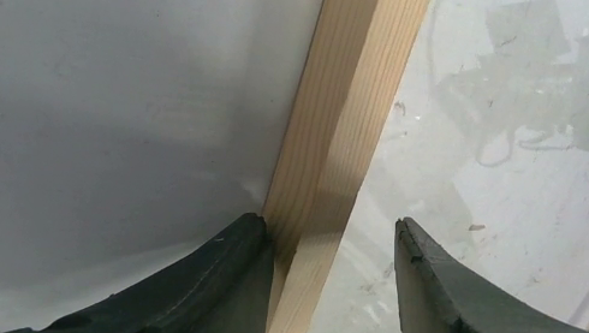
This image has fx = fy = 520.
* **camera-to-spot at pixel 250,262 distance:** 11.9cm
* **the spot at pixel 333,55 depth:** 12.4cm
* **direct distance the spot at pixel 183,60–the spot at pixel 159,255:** 5.6cm
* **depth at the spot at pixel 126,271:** 14.2cm
